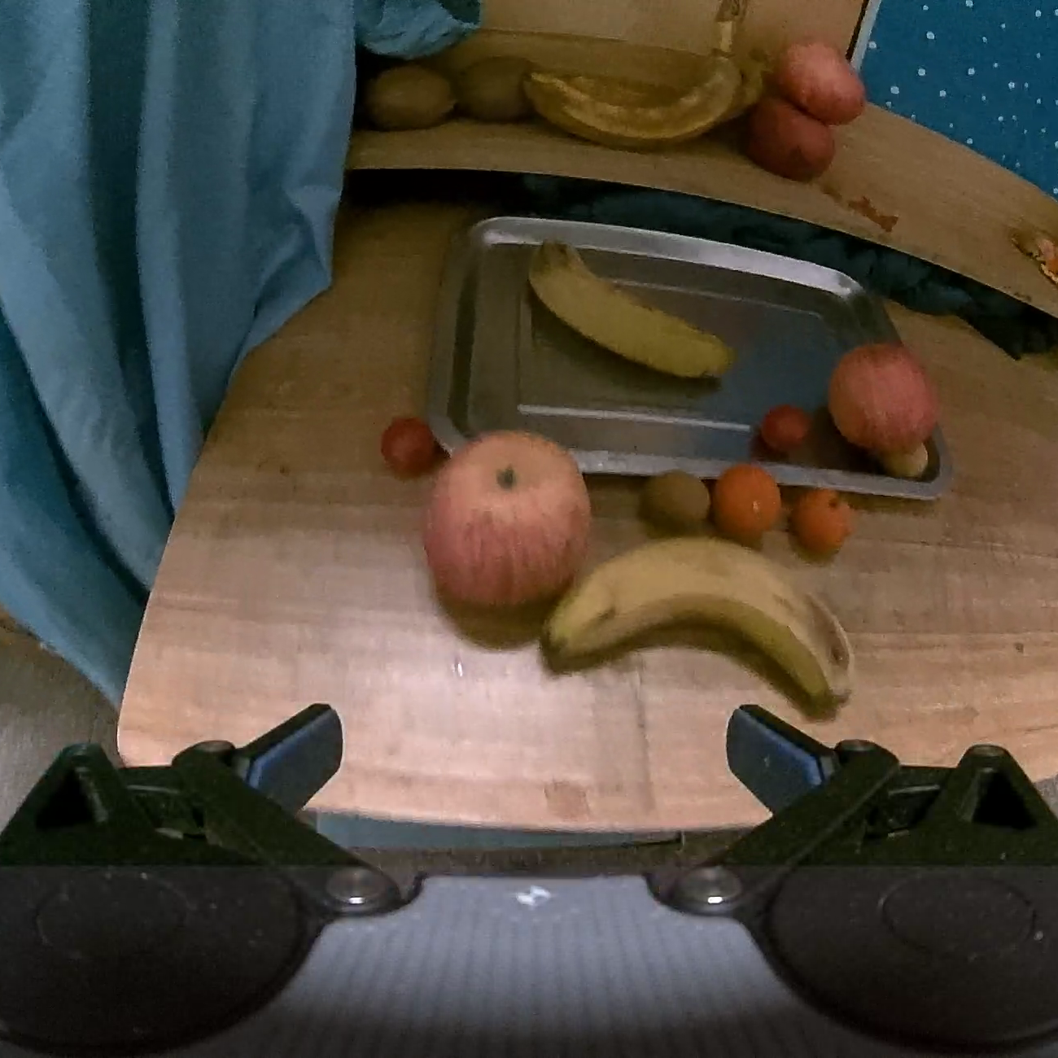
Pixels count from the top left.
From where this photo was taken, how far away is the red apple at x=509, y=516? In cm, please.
20 cm
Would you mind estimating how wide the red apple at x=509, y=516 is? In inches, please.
2 in
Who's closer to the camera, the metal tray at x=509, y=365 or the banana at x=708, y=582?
the banana
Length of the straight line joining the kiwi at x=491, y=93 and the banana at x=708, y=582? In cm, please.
34 cm
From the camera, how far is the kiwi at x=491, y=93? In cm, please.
31 cm
